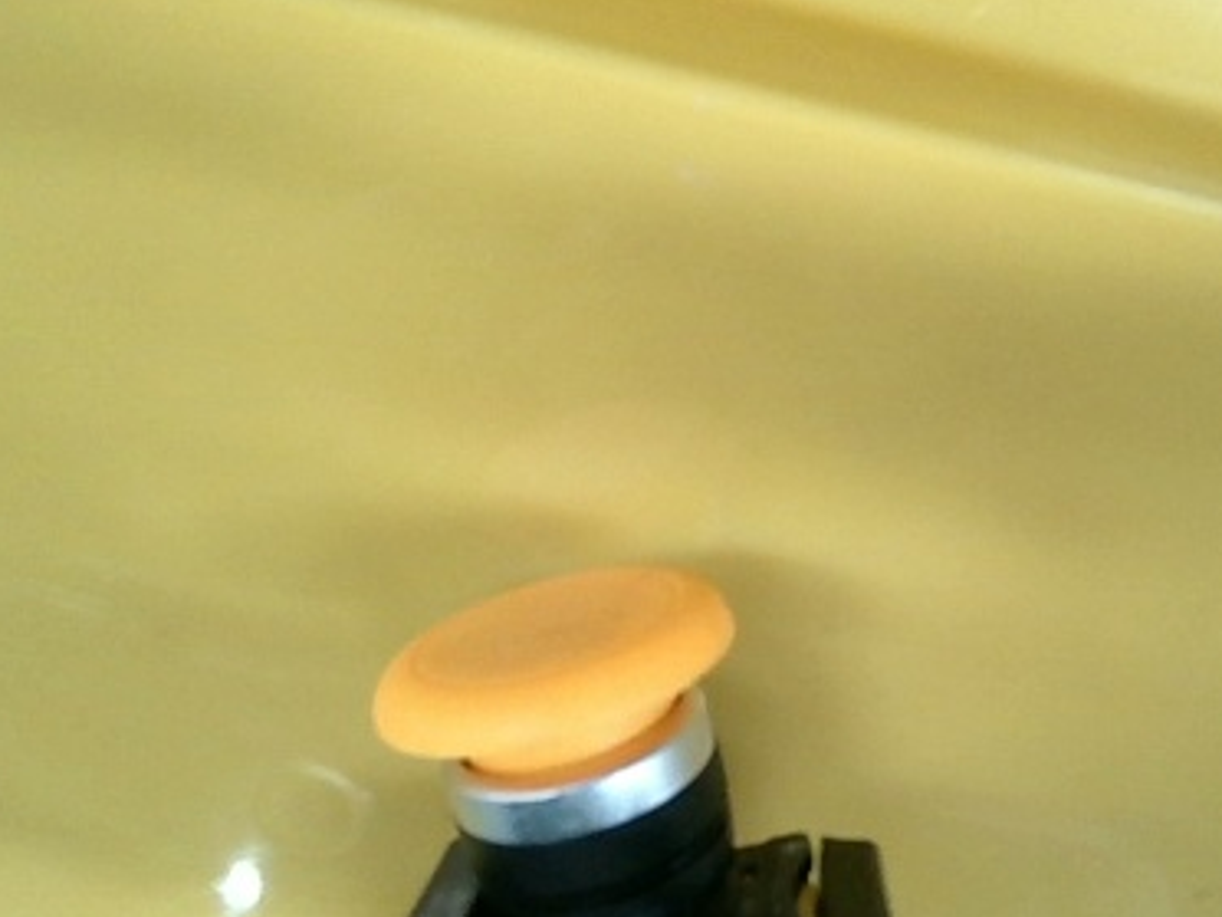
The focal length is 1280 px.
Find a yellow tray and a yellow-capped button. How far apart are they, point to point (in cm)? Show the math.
Yellow tray: pixel (320, 179), depth ≈ 15.3 cm
Yellow-capped button: pixel (543, 681), depth ≈ 13.4 cm
Gap across the image ≈ 6.5 cm
Depth gap = 15.3 - 13.4 = 1.9 cm
Total distance = √(gap across the image² + depth gap²) = √(6.5² + 1.9²) = 6.8 cm
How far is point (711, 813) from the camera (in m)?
0.14
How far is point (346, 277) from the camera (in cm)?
15.7
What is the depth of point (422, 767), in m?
0.18
